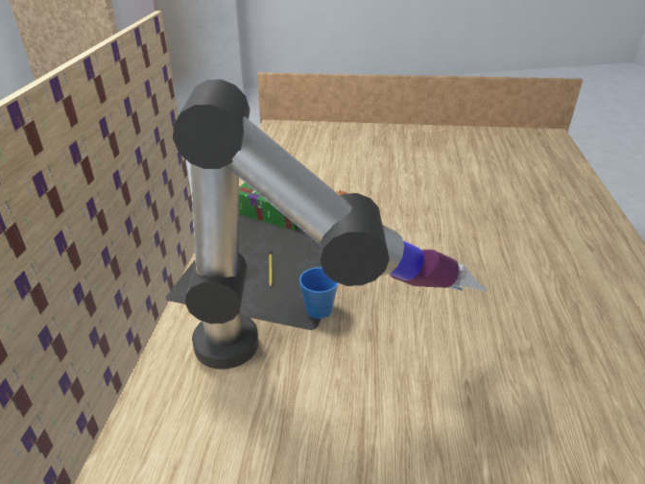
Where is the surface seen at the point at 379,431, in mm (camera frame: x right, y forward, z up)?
(92, 843, -307)

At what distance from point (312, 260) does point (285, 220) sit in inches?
6.12

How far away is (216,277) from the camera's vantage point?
0.847 metres

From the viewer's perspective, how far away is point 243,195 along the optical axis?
4.390 ft

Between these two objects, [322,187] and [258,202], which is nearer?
[322,187]

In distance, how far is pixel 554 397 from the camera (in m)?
0.905

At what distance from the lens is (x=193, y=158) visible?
70.8 centimetres

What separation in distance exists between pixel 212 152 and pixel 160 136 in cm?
122.3

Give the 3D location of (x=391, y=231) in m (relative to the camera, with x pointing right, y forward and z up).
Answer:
(0.101, 0.767, 0.015)

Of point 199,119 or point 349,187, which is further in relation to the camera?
point 349,187

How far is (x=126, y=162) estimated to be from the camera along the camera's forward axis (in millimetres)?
1570

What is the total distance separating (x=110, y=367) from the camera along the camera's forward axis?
1552mm

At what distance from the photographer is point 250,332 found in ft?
3.195

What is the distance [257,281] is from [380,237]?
1.673 feet

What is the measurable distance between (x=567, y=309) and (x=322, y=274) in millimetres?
508

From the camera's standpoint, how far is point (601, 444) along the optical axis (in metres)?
0.832
